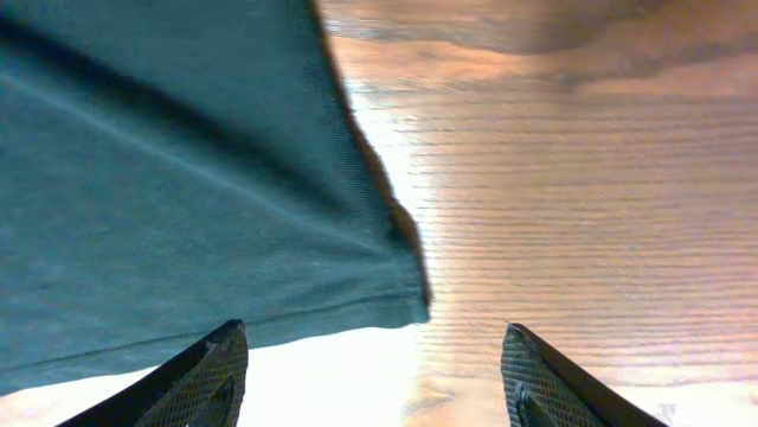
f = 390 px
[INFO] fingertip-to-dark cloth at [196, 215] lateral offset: 81 mm left
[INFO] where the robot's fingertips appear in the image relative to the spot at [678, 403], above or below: above
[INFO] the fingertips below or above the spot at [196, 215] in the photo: below
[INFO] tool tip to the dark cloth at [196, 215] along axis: 84 mm
